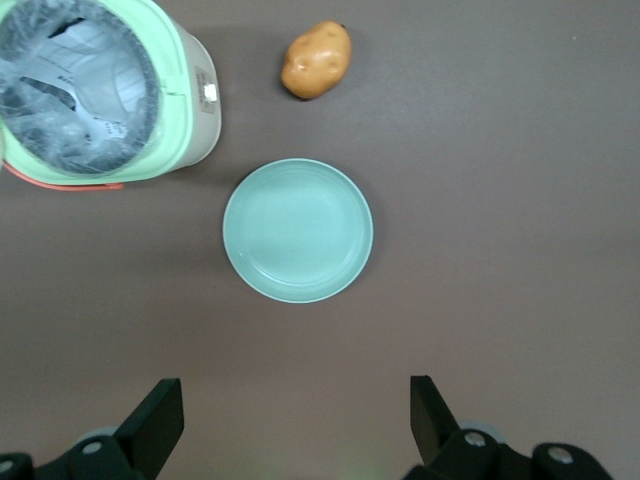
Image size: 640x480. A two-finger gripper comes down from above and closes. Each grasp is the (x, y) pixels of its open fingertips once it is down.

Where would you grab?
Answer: [[295, 30], [339, 94]]

